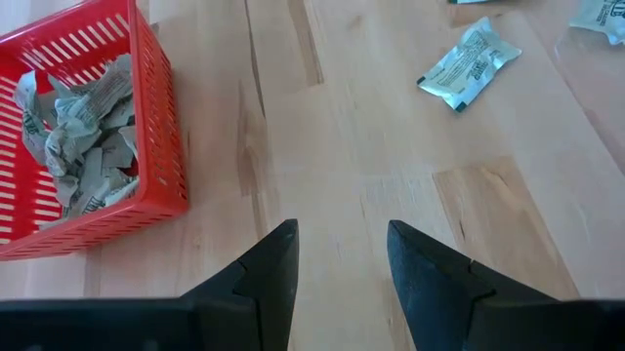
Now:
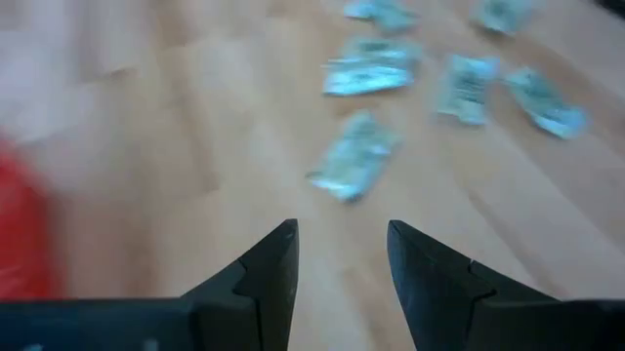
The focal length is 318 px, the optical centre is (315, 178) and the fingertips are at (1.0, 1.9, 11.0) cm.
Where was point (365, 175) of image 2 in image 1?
[475, 86]
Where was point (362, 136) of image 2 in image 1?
[478, 46]
